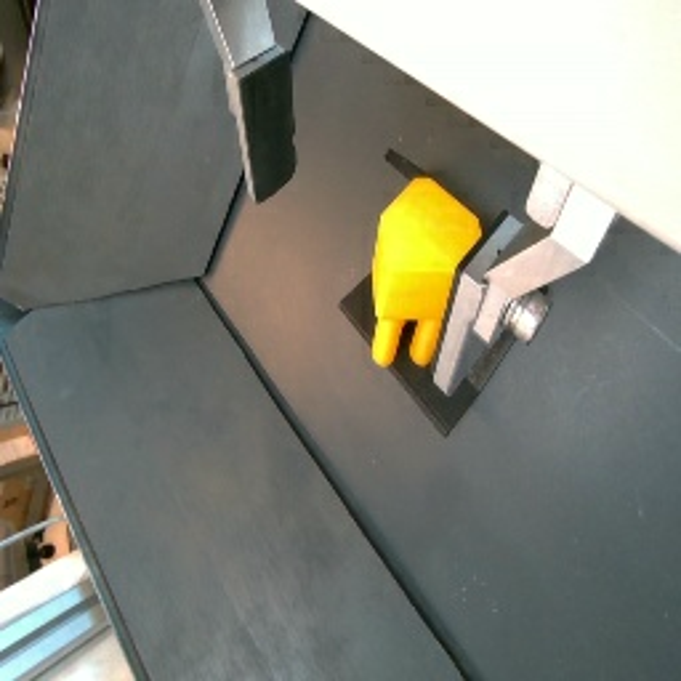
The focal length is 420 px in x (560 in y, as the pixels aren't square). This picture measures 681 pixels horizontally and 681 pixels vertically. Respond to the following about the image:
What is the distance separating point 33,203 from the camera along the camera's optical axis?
44.0 centimetres

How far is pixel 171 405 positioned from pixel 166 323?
79mm

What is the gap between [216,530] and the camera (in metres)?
0.390

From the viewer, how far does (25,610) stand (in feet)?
1.269

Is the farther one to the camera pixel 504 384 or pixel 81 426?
pixel 81 426

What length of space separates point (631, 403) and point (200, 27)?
1.394 feet

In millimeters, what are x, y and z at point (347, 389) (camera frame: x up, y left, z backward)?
(-36, -14, -397)

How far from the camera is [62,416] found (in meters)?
0.435

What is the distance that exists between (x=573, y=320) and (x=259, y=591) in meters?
0.307

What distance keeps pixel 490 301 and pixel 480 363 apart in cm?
22.1

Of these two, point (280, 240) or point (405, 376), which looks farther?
point (280, 240)

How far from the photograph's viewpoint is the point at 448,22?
77mm

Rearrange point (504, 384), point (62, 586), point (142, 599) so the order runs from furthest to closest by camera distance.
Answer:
point (62, 586) → point (142, 599) → point (504, 384)

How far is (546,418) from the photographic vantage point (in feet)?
1.008

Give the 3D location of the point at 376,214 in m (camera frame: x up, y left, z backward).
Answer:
(0.084, -0.039, -0.369)

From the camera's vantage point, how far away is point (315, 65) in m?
0.392

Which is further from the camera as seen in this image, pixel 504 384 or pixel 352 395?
pixel 352 395

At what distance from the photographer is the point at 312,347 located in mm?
416

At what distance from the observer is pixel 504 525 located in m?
0.329

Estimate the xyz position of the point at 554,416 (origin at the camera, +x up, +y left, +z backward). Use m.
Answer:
(-0.042, -0.164, -0.305)

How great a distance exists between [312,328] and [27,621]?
331 millimetres

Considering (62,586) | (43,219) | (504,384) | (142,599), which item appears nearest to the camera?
(504,384)
